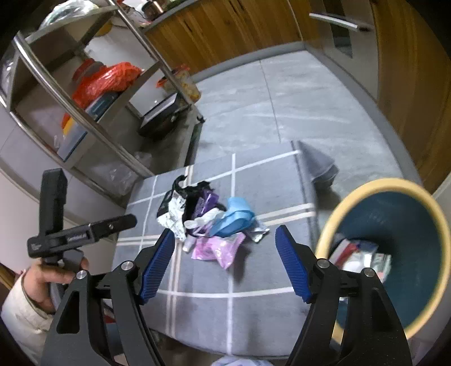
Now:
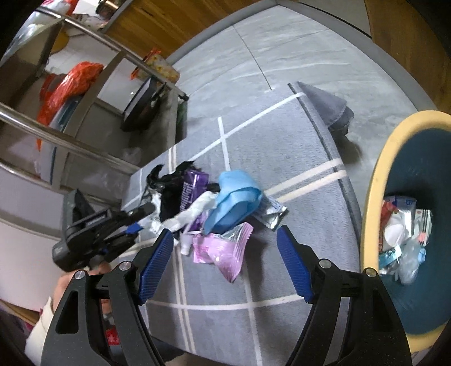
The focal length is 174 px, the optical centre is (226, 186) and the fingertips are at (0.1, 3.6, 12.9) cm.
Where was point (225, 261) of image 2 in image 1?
[223, 255]
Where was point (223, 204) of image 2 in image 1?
[228, 218]
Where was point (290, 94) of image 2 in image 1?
[290, 150]
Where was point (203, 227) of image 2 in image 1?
[207, 232]
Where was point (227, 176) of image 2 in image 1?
[234, 200]
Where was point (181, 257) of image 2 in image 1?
[181, 252]
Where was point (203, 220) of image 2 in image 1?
[207, 228]
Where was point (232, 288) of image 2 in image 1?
[218, 281]
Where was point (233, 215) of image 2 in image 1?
[232, 227]
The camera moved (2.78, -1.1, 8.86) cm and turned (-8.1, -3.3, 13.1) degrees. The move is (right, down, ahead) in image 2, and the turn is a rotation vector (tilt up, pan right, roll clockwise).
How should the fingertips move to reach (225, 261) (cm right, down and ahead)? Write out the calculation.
Same point in image 1: (223, 255)
Lens distortion: small
Corrected for the turn = (223, 255) rotated by (8.1, 3.3, -13.1) degrees = (245, 226)
Shift in y = 226 - 261 = -35 px
Pixels from centre = 226 - 186 = 40 px
Depth = (focal length · move down - pixels from centre · move ahead) / shift = (174 · (-1.1) - 40 · 8.86) / (-35) = (-191.4 - 354.4) / (-35) = -545.8 / (-35) = 15.6 cm
Right of the camera ≈ -0.1 cm
Down from the camera ≈ 7.2 cm
From the fingertips = (right, down, depth) - fingertips = (-0.1, 7.2, 15.6) - (0.1, 3.6, 12.9) = (-0.2, 3.6, 2.7) cm
Would the fingertips close on that exact spot? no
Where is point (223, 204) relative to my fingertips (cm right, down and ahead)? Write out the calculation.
Same point in image 1: (228, 218)
Lens distortion: small
Corrected for the turn = (228, 218) rotated by (8.1, 3.3, -13.1) degrees = (242, 191)
Shift in x = 242 - 223 = 19 px
Pixels from centre = 242 - 226 = 16 px
Depth = (focal length · move right - pixels from centre · move ahead) / shift = (174 · 2.78 - 16 · 8.86) / 19 = (483.72 - 141.76) / 19 = 341.96 / 19 = 18.0 cm
Right of the camera = (x - centre x) · depth / focal length = (223 - 226) · 18.0 / 174 = -0.3 cm
Down from the camera = (y - centre y) · depth / focal length = (204 - 186) · 18.0 / 174 = 1.9 cm
From the fingertips = (right, down, depth) - fingertips = (-0.3, 1.9, 18.0) - (0.1, 3.6, 12.9) = (-0.4, -1.7, 5.1) cm
Would the fingertips close on that exact spot? no
